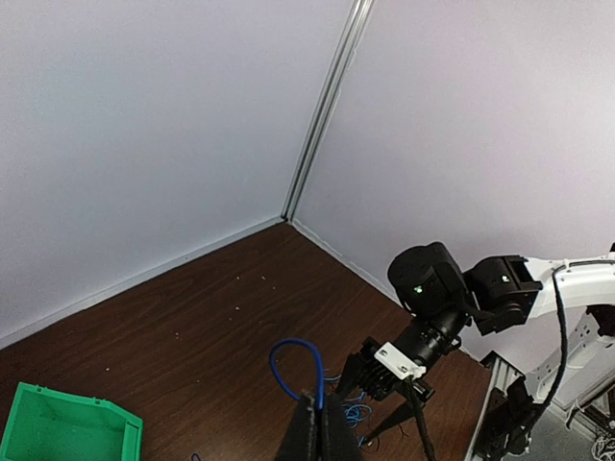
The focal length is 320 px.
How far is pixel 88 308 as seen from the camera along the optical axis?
0.492 m

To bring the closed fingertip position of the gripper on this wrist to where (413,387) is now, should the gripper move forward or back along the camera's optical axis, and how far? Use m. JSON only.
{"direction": "forward", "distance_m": 0.212}

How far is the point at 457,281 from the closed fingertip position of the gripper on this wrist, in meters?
0.269

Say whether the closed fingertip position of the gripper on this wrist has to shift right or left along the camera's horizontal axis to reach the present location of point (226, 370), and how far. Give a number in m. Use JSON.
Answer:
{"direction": "left", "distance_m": 0.153}

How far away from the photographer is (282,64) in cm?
60.2

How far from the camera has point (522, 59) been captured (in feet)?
1.643

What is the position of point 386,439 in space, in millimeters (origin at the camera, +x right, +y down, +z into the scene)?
(125, 348, 483)

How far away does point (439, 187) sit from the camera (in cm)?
70.4

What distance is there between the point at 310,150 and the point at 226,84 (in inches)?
14.24

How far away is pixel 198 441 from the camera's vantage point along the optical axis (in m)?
0.392

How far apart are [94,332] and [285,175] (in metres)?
0.611

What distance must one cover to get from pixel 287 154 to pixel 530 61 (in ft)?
2.046

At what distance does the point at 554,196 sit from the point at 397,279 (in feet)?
1.627

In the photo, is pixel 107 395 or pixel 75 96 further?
pixel 107 395

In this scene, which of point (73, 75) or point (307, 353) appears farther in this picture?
point (307, 353)

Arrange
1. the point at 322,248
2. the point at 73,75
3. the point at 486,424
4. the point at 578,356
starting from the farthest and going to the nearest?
1. the point at 322,248
2. the point at 486,424
3. the point at 578,356
4. the point at 73,75

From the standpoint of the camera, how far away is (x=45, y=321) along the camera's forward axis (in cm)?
43.0

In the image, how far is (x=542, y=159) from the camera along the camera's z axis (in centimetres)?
54.8

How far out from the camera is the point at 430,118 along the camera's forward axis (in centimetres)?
66.2

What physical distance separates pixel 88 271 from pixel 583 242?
1002 mm

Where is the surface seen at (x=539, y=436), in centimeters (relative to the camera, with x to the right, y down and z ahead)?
(53.1, 46.4, 54.1)

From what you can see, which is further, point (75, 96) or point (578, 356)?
point (578, 356)

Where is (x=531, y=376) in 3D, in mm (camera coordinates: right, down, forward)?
(401, 252, 472)

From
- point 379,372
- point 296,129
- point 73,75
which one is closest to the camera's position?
point 379,372

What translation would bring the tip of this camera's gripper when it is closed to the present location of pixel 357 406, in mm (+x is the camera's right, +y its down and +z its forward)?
(75, 244, 429)

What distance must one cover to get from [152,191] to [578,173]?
0.844 m

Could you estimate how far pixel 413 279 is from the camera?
31.8 centimetres
